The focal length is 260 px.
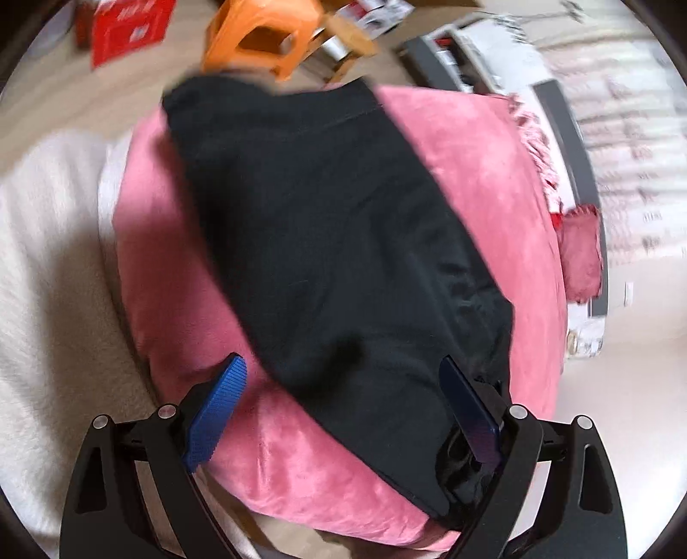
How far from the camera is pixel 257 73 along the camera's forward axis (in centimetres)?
60.1

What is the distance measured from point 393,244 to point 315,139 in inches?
3.39

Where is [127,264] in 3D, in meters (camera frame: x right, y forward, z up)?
(-0.093, 0.086, 0.009)

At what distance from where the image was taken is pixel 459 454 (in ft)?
0.664

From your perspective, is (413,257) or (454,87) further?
(454,87)

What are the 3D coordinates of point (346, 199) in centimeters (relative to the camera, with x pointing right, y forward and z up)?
(0.2, 15.6, 5.3)

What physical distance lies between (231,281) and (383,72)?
4.774ft

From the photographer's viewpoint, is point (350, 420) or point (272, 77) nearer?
point (350, 420)

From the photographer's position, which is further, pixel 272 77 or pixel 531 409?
pixel 272 77

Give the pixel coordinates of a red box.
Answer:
[128, 21]

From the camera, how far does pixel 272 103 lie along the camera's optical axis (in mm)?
127

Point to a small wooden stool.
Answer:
(348, 34)

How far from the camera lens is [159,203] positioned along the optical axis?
0.314 ft

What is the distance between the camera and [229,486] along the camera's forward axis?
0.105m

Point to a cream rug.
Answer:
[47,275]

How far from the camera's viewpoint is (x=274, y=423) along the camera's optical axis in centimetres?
12.8

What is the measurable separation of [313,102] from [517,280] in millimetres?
446

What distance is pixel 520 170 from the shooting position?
633 mm

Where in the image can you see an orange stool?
[262,30]

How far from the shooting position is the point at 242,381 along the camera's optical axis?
0.356 ft

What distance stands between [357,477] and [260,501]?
78mm
